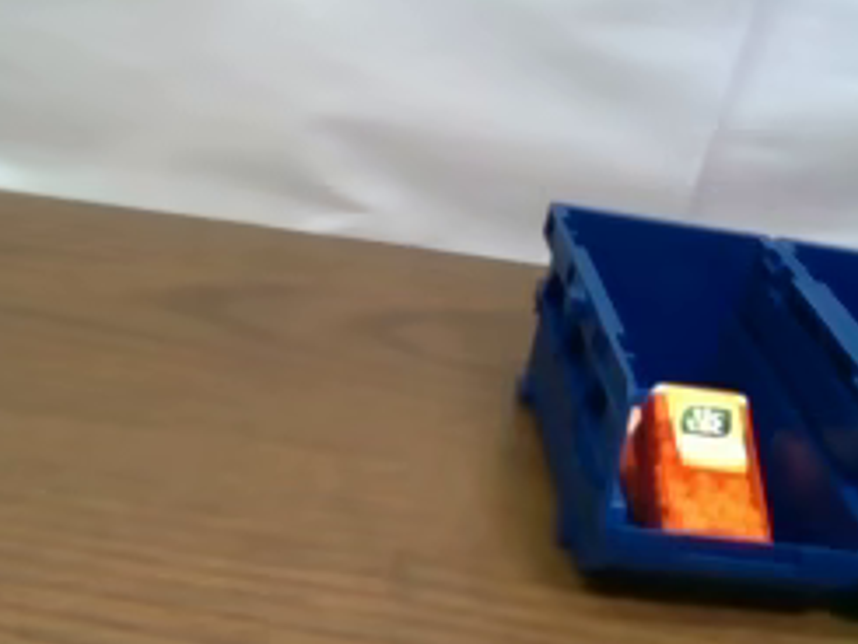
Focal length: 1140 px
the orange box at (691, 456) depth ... 39.1 centimetres
